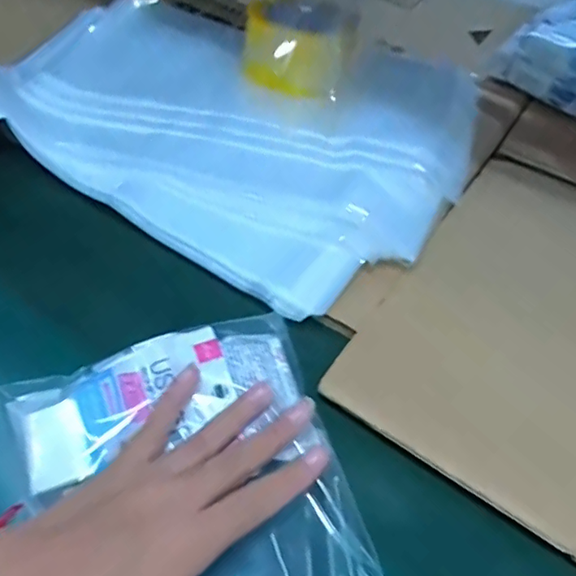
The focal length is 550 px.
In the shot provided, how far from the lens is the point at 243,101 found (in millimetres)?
552

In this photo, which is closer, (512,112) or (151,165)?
(151,165)

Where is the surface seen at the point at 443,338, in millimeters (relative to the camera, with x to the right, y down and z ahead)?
(135, 44, 484)

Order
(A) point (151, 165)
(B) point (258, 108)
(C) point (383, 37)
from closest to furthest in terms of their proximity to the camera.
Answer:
(A) point (151, 165)
(B) point (258, 108)
(C) point (383, 37)

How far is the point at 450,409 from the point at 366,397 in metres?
0.074

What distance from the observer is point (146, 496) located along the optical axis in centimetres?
26.7

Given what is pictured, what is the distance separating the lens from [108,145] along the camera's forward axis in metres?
0.475

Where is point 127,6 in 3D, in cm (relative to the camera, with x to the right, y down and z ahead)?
(-17.2, -30.2, 58.3)

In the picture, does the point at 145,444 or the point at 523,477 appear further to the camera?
the point at 523,477

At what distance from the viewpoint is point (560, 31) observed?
1.760 ft

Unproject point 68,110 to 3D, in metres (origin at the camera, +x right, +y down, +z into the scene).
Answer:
(-0.195, -0.157, 0.482)

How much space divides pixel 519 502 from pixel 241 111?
433 millimetres

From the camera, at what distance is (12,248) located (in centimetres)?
58.2

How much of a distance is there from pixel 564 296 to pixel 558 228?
0.191ft

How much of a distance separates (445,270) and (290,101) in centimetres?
21.3

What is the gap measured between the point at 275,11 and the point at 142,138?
0.552 feet

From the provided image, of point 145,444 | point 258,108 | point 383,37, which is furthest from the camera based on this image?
point 383,37

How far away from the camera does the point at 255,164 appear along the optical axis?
41.3 centimetres

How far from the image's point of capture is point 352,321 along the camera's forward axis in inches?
18.36

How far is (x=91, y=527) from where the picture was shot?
0.254 m

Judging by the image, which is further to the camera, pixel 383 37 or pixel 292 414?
pixel 383 37

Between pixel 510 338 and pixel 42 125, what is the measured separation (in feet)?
1.459

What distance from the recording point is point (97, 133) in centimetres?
47.8
